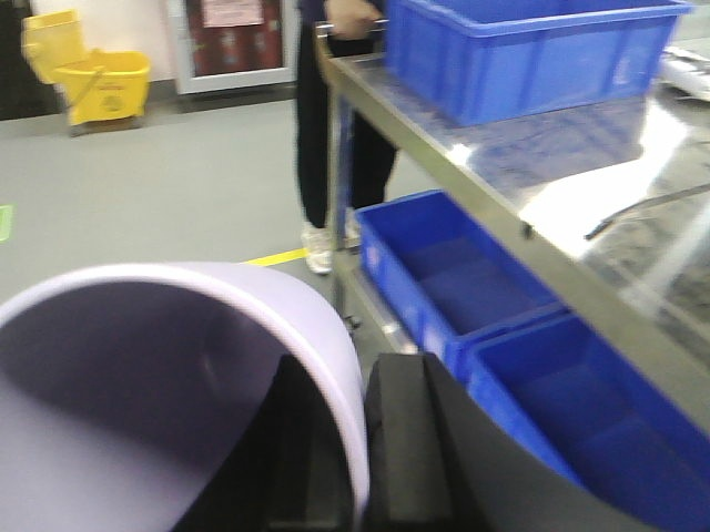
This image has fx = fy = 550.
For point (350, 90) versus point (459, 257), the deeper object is point (459, 257).
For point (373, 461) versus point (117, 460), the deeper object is point (117, 460).
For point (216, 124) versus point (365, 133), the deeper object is point (216, 124).
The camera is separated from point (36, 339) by 0.114 meters.
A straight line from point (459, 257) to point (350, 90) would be 0.546 meters long.
